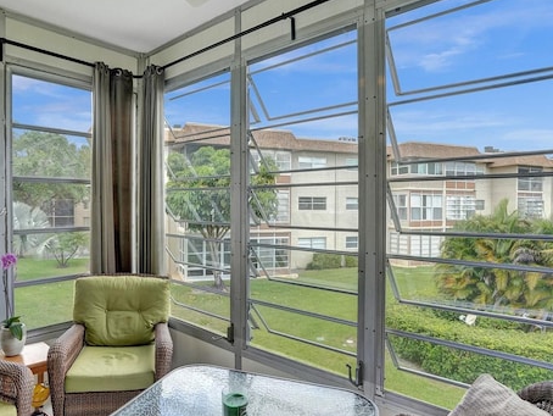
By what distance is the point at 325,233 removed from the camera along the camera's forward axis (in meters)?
2.43

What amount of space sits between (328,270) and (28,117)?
2.66 metres

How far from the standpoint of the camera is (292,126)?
2.59 m

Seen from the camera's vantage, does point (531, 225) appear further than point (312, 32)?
No

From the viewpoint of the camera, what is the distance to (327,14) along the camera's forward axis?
233 centimetres

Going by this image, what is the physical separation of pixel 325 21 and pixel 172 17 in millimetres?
1321

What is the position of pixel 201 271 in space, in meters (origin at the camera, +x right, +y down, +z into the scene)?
(-0.67, 0.56, 3.19)

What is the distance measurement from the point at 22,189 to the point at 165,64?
65.5 inches

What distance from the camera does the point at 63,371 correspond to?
6.90 ft

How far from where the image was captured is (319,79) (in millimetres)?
2490

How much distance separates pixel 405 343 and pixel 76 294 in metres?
2.28

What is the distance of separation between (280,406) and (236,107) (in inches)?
80.6

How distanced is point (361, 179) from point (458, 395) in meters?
1.22

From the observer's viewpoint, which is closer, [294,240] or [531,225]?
[531,225]

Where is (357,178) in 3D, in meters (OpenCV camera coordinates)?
(0.47, -0.17, 2.25)

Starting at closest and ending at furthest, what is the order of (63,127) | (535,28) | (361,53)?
(535,28), (361,53), (63,127)

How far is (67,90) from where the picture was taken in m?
3.10

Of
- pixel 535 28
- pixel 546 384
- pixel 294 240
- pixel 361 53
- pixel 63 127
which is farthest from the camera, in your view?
pixel 63 127

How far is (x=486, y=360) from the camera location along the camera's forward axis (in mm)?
1909

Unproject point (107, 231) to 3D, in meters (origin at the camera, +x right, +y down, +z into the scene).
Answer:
(-1.49, 0.20, 3.10)

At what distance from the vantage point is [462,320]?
1.95 meters

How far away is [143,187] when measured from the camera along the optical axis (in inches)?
131

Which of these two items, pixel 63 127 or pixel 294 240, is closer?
pixel 294 240
